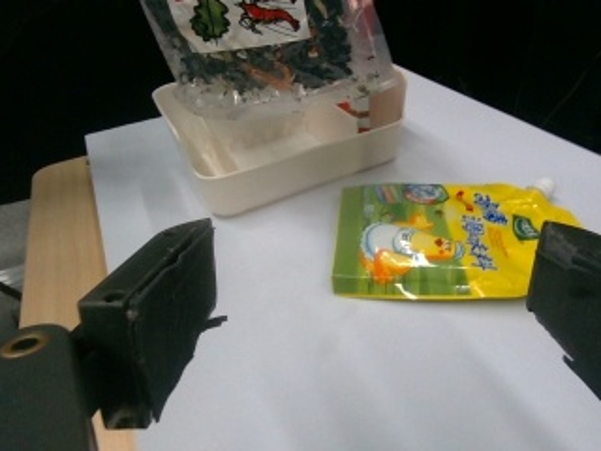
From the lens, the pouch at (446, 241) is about 12.2 inches away.
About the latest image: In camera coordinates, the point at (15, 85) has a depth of 45.8 inches.
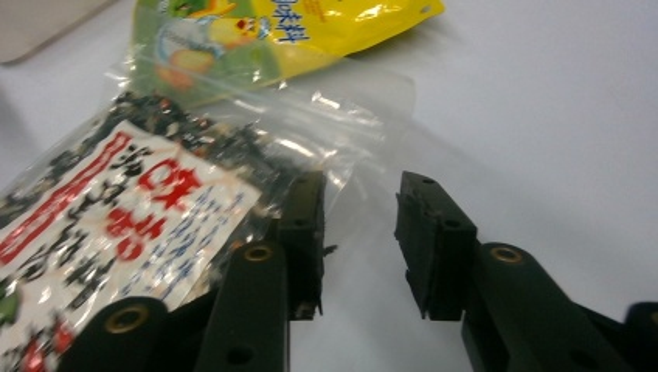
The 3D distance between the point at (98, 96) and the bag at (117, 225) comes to 5.4 inches.
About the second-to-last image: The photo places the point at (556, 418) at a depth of 8.6 inches.
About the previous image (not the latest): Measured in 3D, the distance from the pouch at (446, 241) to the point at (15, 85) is 50.7 inches.
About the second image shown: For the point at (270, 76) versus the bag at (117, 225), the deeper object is the point at (270, 76).
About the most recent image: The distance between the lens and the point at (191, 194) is 6.1 inches.
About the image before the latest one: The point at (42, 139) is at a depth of 49.9 inches.
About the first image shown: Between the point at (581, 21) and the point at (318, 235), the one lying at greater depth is the point at (581, 21).
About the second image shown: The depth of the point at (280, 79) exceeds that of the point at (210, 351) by 6.2 inches.
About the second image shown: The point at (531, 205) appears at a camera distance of 6.3 inches.
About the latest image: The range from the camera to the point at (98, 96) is 9.4 inches.
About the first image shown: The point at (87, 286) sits 14.4 inches from the camera.
